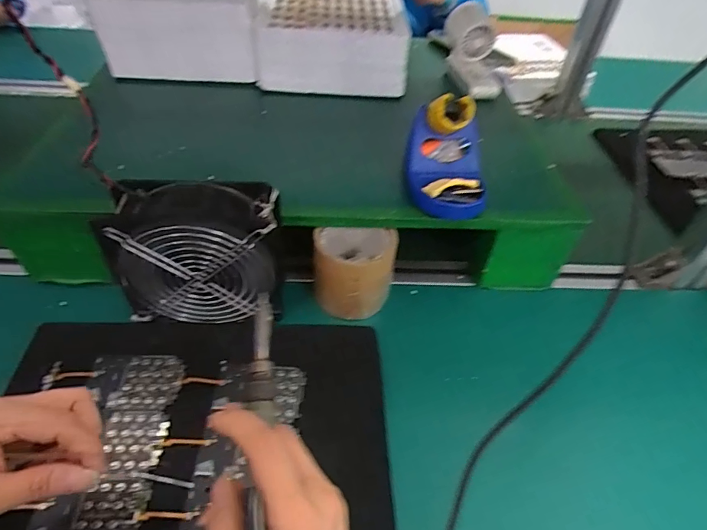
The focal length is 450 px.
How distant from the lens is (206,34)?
59.5cm

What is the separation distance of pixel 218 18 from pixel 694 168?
73.8cm

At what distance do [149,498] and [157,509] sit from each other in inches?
0.45

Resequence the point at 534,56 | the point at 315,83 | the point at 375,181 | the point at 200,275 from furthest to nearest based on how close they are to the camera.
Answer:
the point at 534,56 → the point at 375,181 → the point at 315,83 → the point at 200,275

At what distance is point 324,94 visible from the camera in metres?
0.640

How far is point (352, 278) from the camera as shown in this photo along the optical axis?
1.451ft

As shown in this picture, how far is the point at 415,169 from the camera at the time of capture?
0.465m

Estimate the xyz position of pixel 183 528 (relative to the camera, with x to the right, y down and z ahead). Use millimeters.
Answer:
(-129, 199, 338)

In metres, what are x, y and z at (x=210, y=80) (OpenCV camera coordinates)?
(-0.210, -0.272, 0.660)

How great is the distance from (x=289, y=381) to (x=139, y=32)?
1.684 ft

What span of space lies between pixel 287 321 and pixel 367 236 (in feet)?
0.429

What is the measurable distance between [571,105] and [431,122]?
49.8cm

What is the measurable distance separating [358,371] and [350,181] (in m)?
0.353

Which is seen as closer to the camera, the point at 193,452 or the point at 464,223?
the point at 193,452

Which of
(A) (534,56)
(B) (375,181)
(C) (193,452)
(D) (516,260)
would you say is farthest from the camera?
(A) (534,56)

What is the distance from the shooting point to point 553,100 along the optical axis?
81.1 centimetres

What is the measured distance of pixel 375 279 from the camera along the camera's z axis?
17.71 inches

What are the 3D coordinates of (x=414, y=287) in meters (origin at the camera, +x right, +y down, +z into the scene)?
(0.074, 0.027, 0.543)

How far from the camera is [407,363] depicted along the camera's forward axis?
21.96 inches

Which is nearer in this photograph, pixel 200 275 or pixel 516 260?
pixel 200 275

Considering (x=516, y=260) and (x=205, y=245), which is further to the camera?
(x=516, y=260)

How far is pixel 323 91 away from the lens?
636 millimetres

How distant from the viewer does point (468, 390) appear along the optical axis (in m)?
0.547
